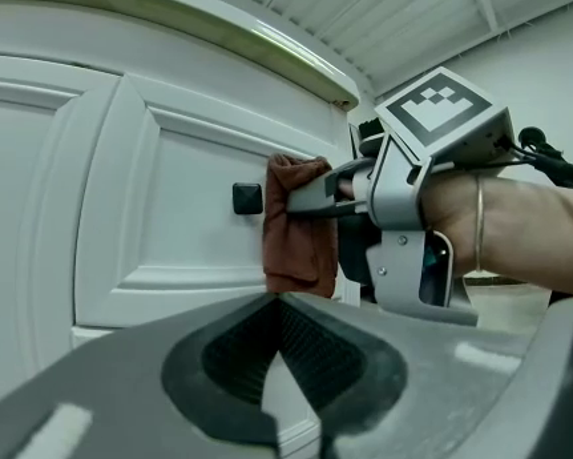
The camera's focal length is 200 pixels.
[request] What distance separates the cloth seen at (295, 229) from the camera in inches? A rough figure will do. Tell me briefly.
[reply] 8 in, roughly.
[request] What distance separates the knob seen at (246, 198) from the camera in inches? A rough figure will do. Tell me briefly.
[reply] 7 in, roughly.
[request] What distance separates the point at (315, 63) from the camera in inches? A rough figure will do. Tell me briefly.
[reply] 9 in, roughly.
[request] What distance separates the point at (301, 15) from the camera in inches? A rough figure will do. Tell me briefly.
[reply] 54 in, roughly.
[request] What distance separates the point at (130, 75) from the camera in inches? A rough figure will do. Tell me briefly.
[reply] 5 in, roughly.
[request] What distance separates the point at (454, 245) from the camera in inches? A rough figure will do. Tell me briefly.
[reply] 4 in, roughly.
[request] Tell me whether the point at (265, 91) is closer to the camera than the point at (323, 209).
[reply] No.
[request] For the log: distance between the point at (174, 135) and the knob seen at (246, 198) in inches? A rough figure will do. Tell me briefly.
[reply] The distance is about 4 in.
